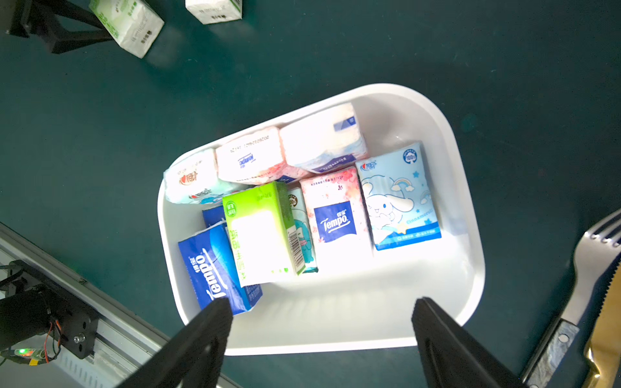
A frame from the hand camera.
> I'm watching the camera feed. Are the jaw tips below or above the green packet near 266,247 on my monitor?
Below
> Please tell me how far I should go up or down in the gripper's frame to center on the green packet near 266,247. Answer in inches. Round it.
Down by 1 inch
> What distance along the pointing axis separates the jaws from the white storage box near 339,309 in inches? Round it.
About 3 inches
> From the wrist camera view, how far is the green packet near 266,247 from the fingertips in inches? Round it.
About 4 inches
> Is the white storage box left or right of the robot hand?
Right
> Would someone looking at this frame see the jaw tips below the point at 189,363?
No
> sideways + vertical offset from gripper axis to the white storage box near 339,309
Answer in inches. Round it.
Right by 1 inch and down by 4 inches
